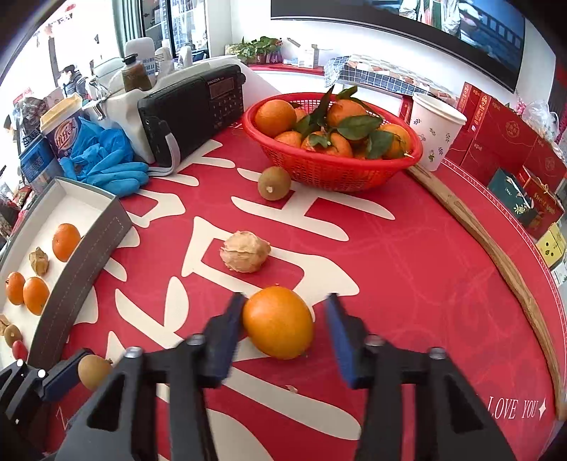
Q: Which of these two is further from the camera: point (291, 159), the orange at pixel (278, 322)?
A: point (291, 159)
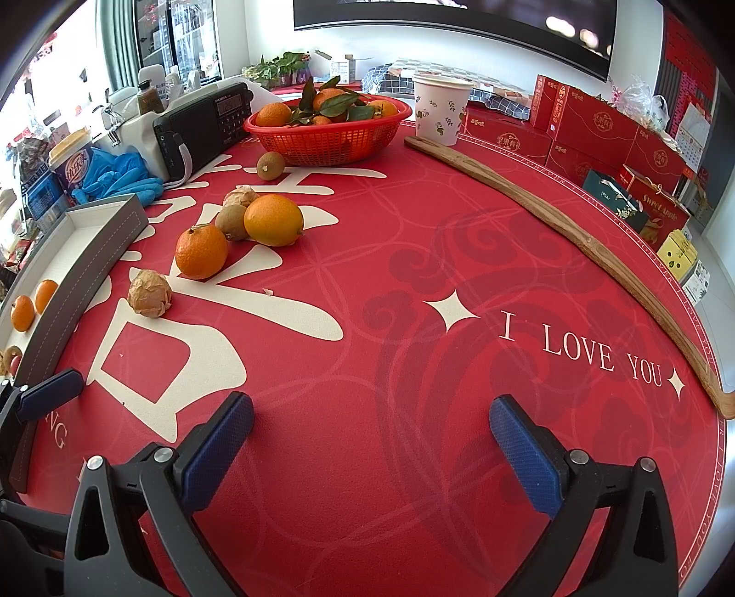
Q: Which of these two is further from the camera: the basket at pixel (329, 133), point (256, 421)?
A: basket at pixel (329, 133)
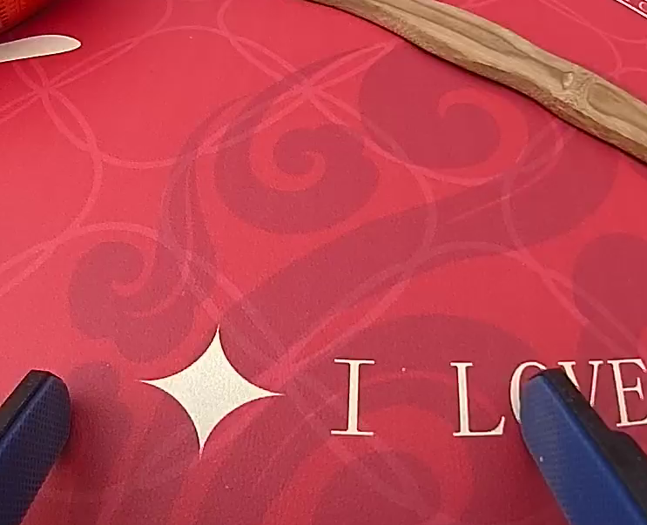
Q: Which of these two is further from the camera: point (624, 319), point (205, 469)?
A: point (624, 319)
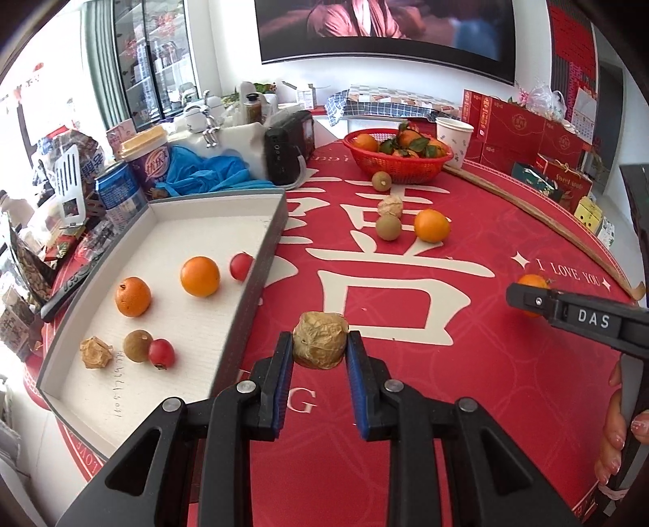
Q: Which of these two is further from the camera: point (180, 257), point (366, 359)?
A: point (180, 257)
